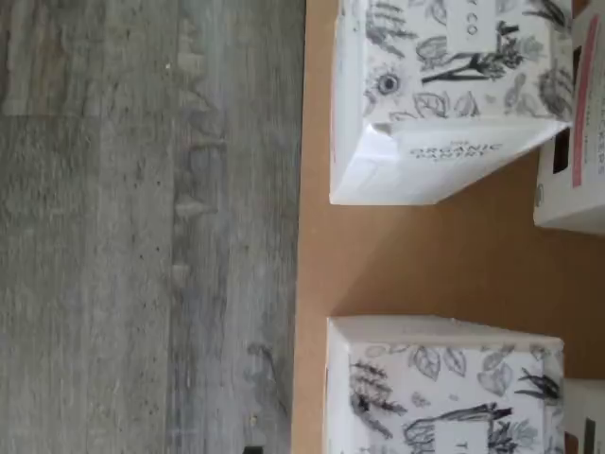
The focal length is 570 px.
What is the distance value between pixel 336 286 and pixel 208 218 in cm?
12.4

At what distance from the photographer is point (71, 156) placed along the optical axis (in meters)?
0.42

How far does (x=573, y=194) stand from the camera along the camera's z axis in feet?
0.98

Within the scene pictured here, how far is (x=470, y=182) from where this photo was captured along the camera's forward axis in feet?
0.86

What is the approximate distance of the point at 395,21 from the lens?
0.17 m

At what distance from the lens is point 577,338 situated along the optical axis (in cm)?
34.6

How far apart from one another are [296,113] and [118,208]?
5.88 inches

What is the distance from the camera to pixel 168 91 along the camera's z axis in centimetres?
42.7

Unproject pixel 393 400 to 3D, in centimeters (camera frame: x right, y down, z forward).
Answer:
(2.4, 4.6, 16.2)

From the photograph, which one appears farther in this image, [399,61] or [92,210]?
[92,210]

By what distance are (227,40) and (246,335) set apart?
221mm

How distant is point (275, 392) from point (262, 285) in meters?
0.08

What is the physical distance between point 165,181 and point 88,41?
120 mm

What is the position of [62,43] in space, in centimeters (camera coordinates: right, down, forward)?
(-18.4, -14.4, 42.6)

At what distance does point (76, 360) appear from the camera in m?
0.41

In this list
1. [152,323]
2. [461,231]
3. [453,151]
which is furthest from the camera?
[152,323]

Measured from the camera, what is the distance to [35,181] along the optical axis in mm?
417

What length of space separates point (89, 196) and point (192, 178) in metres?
0.07

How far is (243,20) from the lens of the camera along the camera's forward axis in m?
0.43

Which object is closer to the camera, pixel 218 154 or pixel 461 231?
pixel 461 231

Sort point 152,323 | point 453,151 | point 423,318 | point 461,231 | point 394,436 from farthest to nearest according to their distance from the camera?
point 152,323 > point 461,231 > point 423,318 > point 453,151 > point 394,436

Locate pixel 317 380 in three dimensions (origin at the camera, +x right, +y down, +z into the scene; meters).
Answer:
(0.004, 0.086, 0.345)

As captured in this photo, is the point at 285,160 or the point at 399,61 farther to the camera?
the point at 285,160
